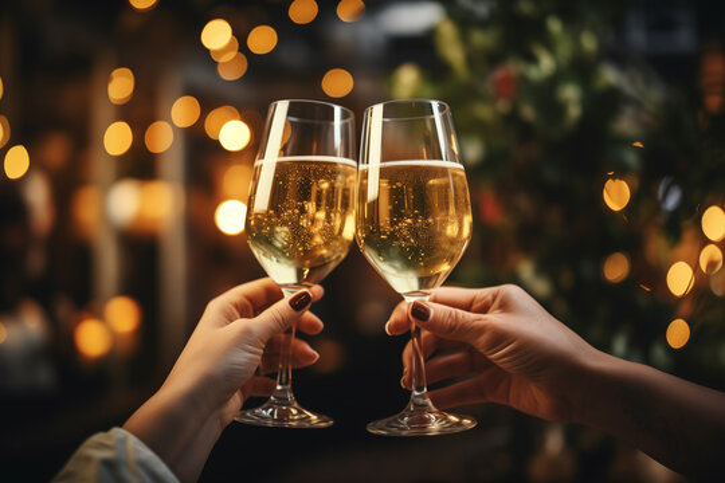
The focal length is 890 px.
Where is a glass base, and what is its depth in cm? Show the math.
Position in the image: (422, 423)
Edges: (368, 425), (475, 421)
Apparent span = √((475 - 368)² + (425 - 421)²) = 107 px
Real span ≈ 6.9 cm
Depth = focal length · real span / apparent span = 890 · 6.9 / 107 = 57.4 cm
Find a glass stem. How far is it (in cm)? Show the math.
Position in the image: (418, 365)
Edges: (414, 295), (420, 409)
Apparent span = √((420 - 414)² + (409 - 295)²) = 114 px
Real span ≈ 7.6 cm
Depth = focal length · real span / apparent span = 890 · 7.6 / 114 = 59.3 cm
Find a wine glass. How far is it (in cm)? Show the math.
Position in the image: (412, 226)
Edges: (407, 102), (420, 432)
Apparent span = √((420 - 407)² + (432 - 102)²) = 330 px
Real span ≈ 21.3 cm
Depth = focal length · real span / apparent span = 890 · 21.3 / 330 = 57.4 cm
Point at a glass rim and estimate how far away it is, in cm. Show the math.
Position in the image: (410, 102)
Edges: (365, 109), (450, 108)
Apparent span = √((450 - 365)² + (109 - 108)²) = 85 px
Real span ≈ 5.7 cm
Depth = focal length · real span / apparent span = 890 · 5.7 / 85 = 59.7 cm
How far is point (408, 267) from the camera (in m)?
0.576
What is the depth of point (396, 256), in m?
0.572
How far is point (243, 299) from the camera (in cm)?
65.0
